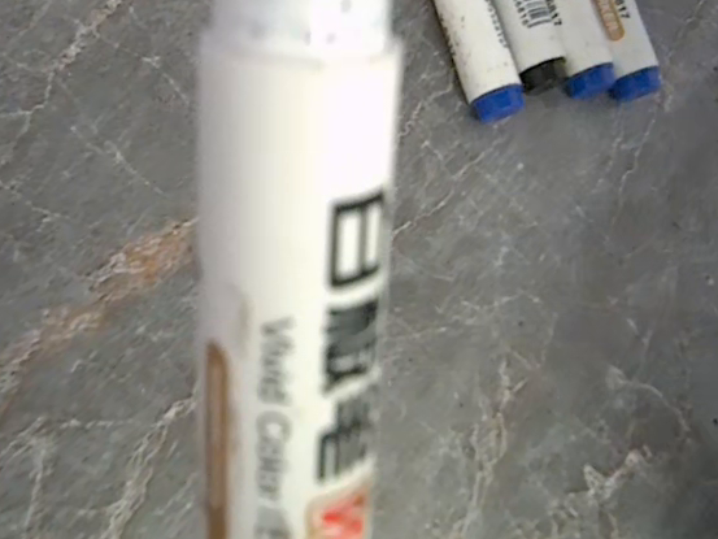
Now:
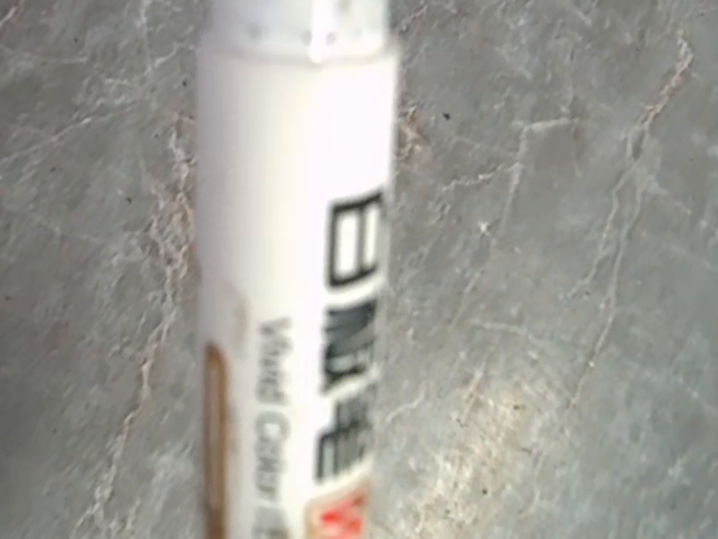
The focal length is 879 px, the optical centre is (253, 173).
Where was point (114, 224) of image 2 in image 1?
[447, 421]
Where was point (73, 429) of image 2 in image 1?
out of view
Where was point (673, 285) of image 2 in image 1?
out of view
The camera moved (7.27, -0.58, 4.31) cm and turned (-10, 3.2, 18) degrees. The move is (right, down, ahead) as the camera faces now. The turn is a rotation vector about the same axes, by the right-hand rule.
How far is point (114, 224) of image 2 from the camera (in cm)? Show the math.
In image 1: (447, 421)
Lens distortion: small, but non-square pixels can throw off triangulation
Depth by eye ≈ 17.8 cm
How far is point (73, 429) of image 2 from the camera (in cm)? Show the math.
In image 1: out of view, so can't triangulate
Depth by eye ≈ 16.9 cm
